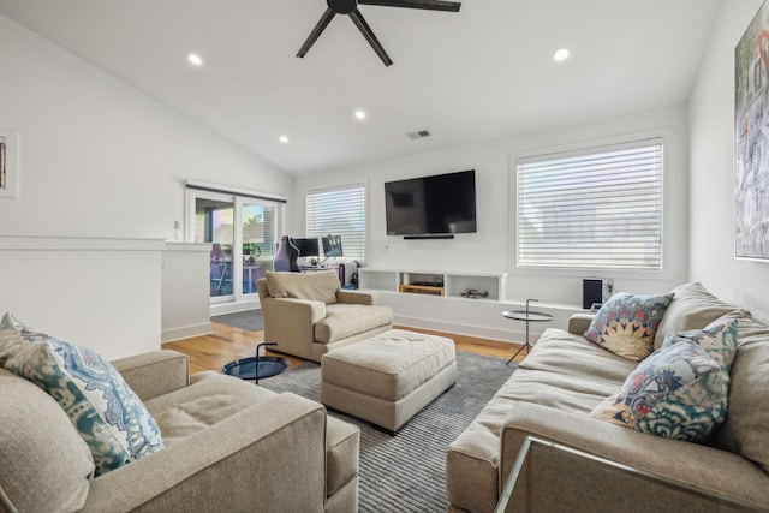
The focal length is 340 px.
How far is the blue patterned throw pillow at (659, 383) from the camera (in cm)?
86.1
